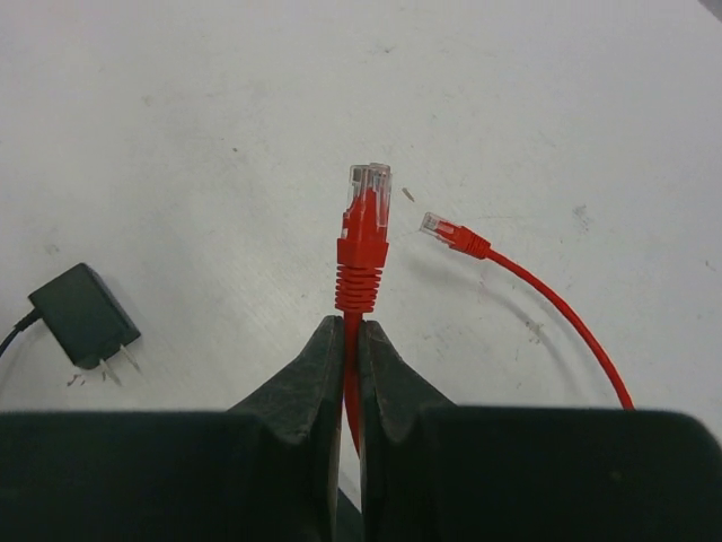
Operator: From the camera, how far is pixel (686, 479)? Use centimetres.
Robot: Around 3.1 cm.
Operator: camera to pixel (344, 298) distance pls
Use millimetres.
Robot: Around 142 mm.
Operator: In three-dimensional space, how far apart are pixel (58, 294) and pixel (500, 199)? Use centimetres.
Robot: Around 28.9 cm.
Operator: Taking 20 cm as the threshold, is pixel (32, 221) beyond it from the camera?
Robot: Yes.
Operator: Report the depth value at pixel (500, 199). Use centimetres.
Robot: Around 35.4 cm.
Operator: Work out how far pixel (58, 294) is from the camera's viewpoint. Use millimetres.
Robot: Around 270 mm.
